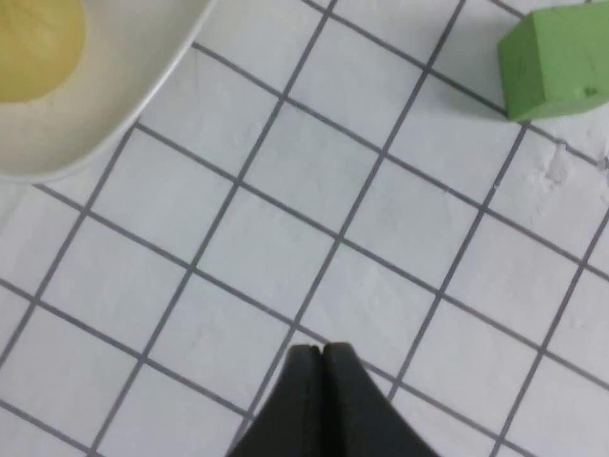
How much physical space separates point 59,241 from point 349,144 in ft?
0.412

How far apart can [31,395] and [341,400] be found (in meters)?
0.184

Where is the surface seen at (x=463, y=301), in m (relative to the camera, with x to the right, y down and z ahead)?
(0.066, 0.030, 0.241)

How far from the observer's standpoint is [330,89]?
0.244 m

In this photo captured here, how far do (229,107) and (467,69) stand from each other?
10.2 centimetres

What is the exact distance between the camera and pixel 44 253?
232 millimetres

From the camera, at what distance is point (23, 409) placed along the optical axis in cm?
22.7

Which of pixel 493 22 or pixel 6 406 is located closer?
pixel 6 406

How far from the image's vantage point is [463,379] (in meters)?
0.239

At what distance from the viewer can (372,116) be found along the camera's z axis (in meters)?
0.244

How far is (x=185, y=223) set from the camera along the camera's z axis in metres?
0.236

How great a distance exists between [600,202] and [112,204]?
20.4 cm

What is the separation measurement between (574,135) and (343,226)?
0.348ft

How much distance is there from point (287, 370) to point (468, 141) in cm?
17.3

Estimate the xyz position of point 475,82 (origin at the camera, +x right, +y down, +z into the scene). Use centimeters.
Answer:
(7.3, -6.2, 24.8)

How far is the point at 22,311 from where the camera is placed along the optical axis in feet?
0.755

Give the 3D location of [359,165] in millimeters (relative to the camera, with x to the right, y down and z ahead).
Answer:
(23, -27, 243)

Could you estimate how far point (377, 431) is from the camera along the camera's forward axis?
82 millimetres

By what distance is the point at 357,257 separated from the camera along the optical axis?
0.787ft
